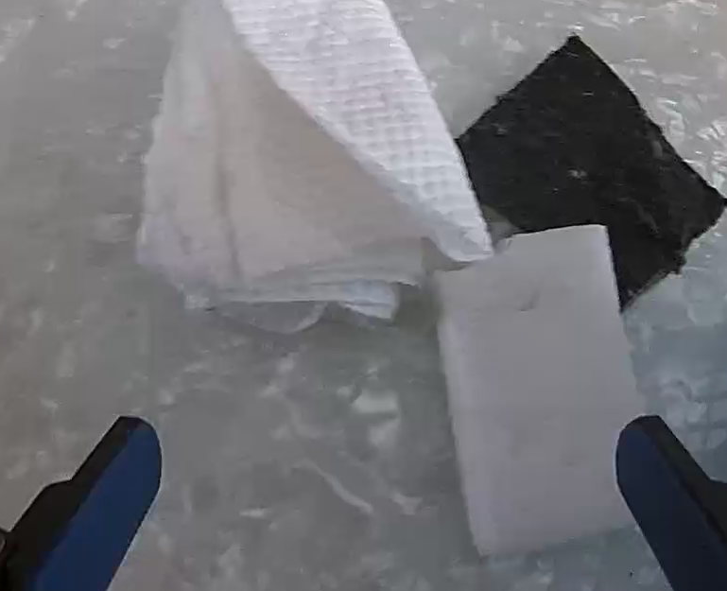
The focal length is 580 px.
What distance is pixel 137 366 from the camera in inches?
7.26

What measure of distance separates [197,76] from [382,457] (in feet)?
0.432

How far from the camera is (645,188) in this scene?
0.622 feet

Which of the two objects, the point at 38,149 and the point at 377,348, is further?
the point at 38,149

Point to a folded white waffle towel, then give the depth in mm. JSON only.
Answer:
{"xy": [282, 152], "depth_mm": 159}

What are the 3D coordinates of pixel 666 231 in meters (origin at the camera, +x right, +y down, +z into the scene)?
(0.110, -0.022, 0.188)

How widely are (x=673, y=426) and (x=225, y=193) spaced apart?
162mm

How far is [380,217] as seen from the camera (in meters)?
0.158

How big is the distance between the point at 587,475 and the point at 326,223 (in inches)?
4.39

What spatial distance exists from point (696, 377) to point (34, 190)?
26.3cm

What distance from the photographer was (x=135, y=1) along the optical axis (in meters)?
0.240

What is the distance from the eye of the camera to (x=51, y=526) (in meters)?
0.072

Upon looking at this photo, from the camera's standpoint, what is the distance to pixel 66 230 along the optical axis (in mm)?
201

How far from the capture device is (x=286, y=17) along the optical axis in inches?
6.67

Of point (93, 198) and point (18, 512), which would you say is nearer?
point (18, 512)

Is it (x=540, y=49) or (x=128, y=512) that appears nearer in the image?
(x=128, y=512)

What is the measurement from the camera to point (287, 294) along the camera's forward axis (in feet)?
0.556

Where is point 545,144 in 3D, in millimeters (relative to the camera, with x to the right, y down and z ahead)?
(67, -55, 199)

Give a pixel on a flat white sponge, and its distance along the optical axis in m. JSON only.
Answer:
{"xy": [535, 388], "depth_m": 0.172}
